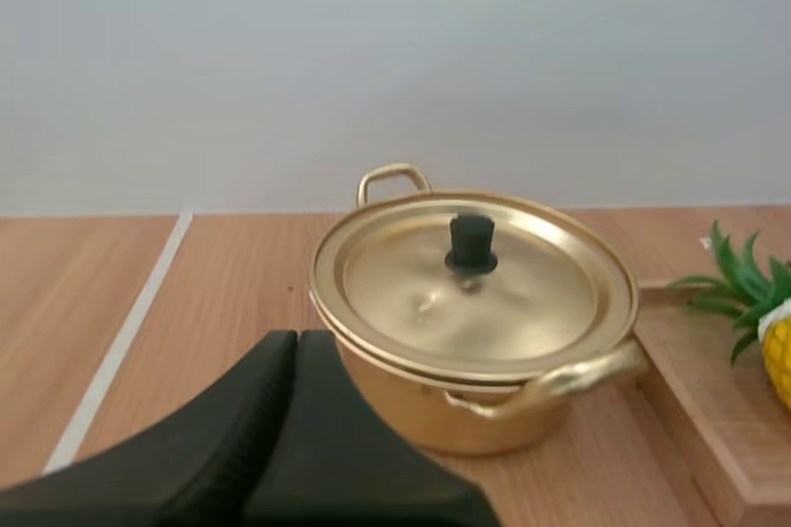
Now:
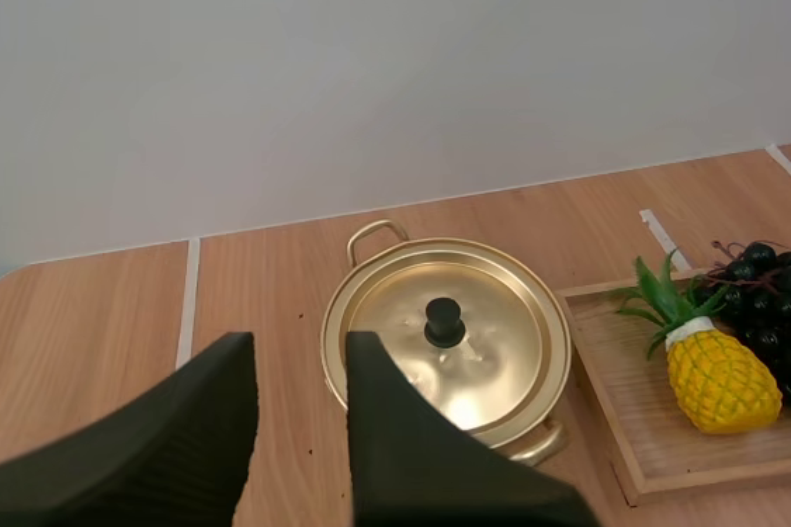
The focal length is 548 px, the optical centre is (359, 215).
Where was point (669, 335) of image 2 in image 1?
[762, 319]
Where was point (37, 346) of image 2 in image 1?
out of view
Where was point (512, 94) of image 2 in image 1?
[556, 81]
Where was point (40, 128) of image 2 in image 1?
[50, 37]
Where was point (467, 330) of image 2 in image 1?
[500, 264]
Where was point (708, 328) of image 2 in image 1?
out of view
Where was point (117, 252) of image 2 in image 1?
[97, 217]
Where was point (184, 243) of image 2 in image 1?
[174, 216]
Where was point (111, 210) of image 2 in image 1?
[102, 158]
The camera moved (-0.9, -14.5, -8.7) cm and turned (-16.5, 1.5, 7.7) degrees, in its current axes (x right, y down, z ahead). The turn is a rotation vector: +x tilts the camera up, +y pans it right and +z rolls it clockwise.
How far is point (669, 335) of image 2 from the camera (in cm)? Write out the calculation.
Same point in image 1: (762, 319)
Lens distortion: small
Without the rotation = (762, 319) rotated by (16.5, -1.5, -7.7) degrees = (740, 107)
Parallax in y = 107 - 335 = -228 px
Pixels from centre = 107 - 215 = -108 px
Depth = (focal length * move down - pixels from centre * move ahead) / parallax = (548 * (-14.5) - (-108) * (-8.7)) / (-228) = (-7946 - 939.6) / (-228) = -8885.6 / (-228) = 39.0 cm
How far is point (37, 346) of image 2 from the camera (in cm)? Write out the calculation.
Same point in image 1: out of view, so can't triangulate
Depth by eye ≈ 49.8 cm
